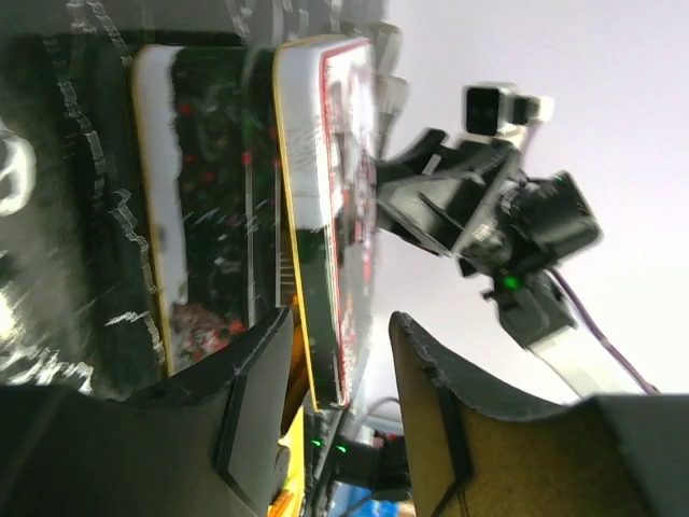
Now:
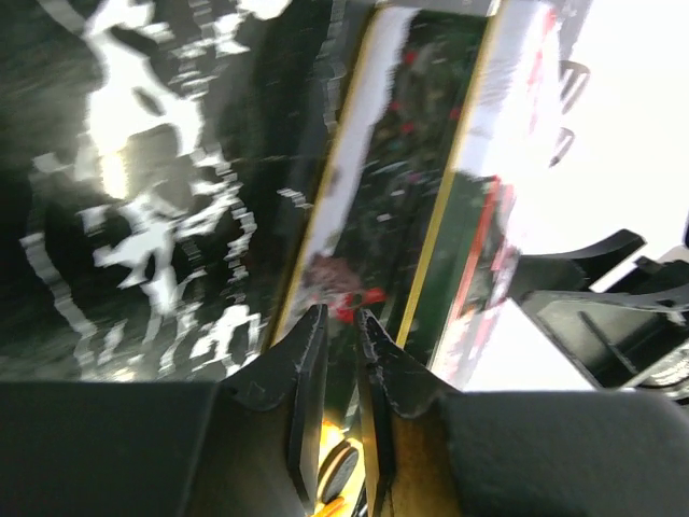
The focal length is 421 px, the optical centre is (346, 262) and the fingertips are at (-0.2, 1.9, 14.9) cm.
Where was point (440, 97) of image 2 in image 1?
[227, 143]
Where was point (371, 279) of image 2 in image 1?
[229, 315]
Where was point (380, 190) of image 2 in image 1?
[206, 238]
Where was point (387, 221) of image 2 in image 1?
[222, 263]
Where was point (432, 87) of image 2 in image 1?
[216, 135]
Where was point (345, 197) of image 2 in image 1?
[178, 250]
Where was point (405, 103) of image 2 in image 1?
[197, 154]
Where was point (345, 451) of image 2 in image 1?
[278, 449]
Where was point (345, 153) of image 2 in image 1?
[161, 210]
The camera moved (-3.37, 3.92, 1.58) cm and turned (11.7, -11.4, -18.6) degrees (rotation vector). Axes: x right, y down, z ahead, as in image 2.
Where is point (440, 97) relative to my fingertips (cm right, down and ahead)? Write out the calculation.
Same point in image 1: (227, 143)
Lens distortion: small
Without the rotation = (227, 143) rotated by (-11.7, 11.4, 18.6) degrees = (343, 216)
Shift in y = 216 - 97 = 119 px
Pixels from centre = 216 - 262 = -46 px
Depth = (focal length · move down - pixels from centre · move ahead) / shift = (421 · 3.92 - (-46) · 1.58) / 119 = (1650.32 - (-72.68)) / 119 = 1723 / 119 = 14.5 cm
Right of the camera = (x - centre x) · depth / focal length = (440 - 346) · 14.5 / 421 = 3.2 cm
Down from the camera = (y - centre y) · depth / focal length = (97 - 262) · 14.5 / 421 = -5.7 cm
Offset = (right, down, depth) - fingertips = (3.2, -5.7, 14.5) - (-0.2, 1.9, 14.9) = (3.4, -7.6, -0.4) cm
Between the fingers? no
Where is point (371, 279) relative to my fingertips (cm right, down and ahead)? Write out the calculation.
Same point in image 1: (229, 315)
Lens distortion: small
Without the rotation = (229, 315) rotated by (-11.7, 11.4, 18.6) degrees = (287, 373)
Shift in y = 373 - 279 = 94 px
Pixels from centre = 373 - 262 = 111 px
Depth = (focal length · move down - pixels from centre · move ahead) / shift = (421 · 3.92 - 111 · 1.58) / 94 = (1650.32 - 175.38) / 94 = 1474.94 / 94 = 15.7 cm
Right of the camera = (x - centre x) · depth / focal length = (371 - 346) · 15.7 / 421 = 0.9 cm
Down from the camera = (y - centre y) · depth / focal length = (279 - 262) · 15.7 / 421 = 0.6 cm
Offset = (right, down, depth) - fingertips = (0.9, 0.6, 15.7) - (-0.2, 1.9, 14.9) = (1.1, -1.3, 0.8) cm
Between the fingers? maybe
